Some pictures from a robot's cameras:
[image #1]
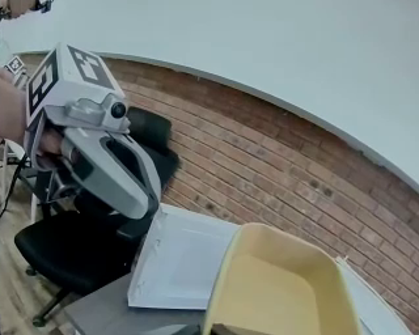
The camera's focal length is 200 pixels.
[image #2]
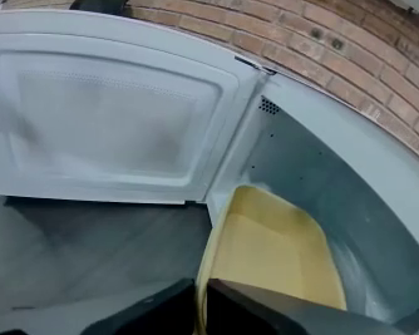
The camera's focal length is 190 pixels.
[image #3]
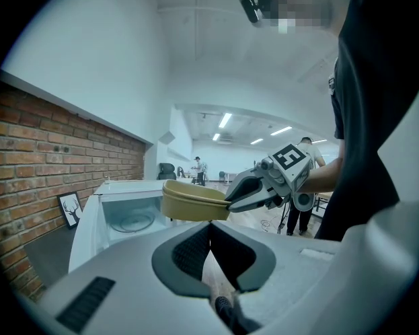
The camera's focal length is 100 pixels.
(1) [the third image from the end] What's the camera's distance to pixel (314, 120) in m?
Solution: ~0.768 meters.
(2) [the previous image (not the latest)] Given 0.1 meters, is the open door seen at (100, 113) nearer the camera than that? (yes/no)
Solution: No.
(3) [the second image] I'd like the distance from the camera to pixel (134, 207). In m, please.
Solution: ~0.295 meters.
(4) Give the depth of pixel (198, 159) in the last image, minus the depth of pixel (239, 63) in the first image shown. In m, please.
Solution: 3.893 meters.
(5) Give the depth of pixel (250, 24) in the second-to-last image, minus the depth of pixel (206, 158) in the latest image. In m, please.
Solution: -4.297 meters.
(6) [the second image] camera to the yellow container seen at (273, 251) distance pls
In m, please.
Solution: ~0.190 meters.
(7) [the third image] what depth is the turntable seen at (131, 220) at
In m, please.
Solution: ~0.450 meters.
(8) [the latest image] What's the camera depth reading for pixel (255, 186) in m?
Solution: ~0.226 meters.
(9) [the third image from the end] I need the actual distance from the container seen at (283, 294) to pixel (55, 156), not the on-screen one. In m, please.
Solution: ~0.271 meters.
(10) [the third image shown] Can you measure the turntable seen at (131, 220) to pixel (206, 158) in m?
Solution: ~4.489 meters.
